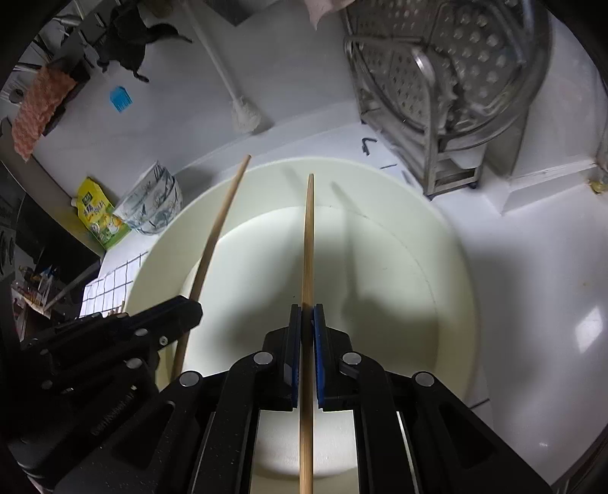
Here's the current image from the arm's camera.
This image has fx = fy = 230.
Which one is closer to the lens, the cream basin at x=448, y=266 or the surface at x=258, y=362, in this image? Reply in plain English. Between the cream basin at x=448, y=266 and the surface at x=258, y=362, the lens is nearest to the surface at x=258, y=362.
Would you say the surface at x=349, y=310 sits under 76 millimeters away from the camera? True or false? false
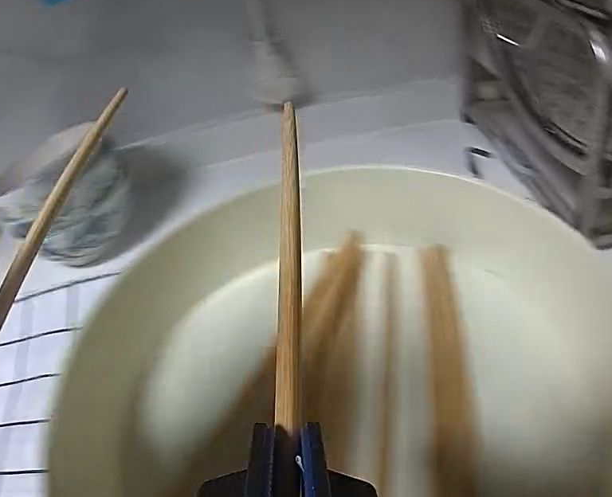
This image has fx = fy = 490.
Which one is closer to the lens, the surface at x=399, y=19 or the surface at x=444, y=353, in this image? Reply in plain English. Between the surface at x=399, y=19 and the surface at x=444, y=353, the lens is nearest to the surface at x=444, y=353.
Would you say the surface at x=455, y=161 sits under 300 millimeters away from the camera? True or false? false
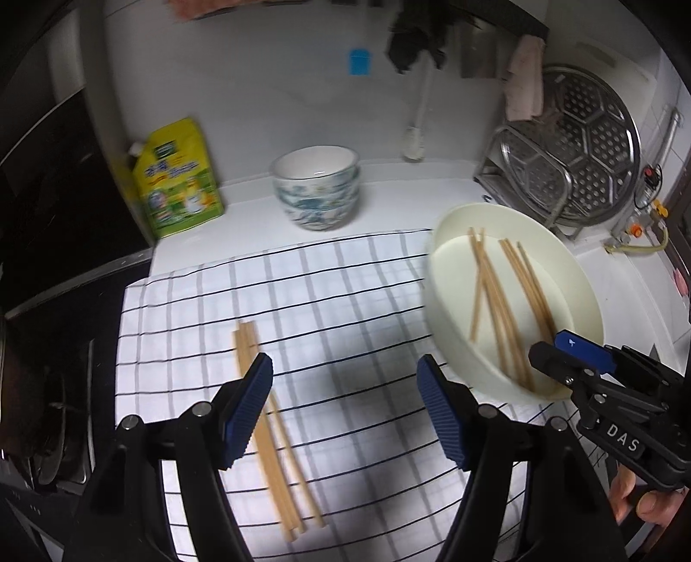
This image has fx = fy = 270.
Which one is closer to the lens, the cream round dish at x=449, y=346 or the checked cloth at x=346, y=285, in this image? Reply in plain English. Between the cream round dish at x=449, y=346 and the checked cloth at x=346, y=285, the lens is nearest to the cream round dish.
Would you say the yellow-green refill pouch at x=177, y=177 sits under 700 millimeters away from the camera? True or false? true
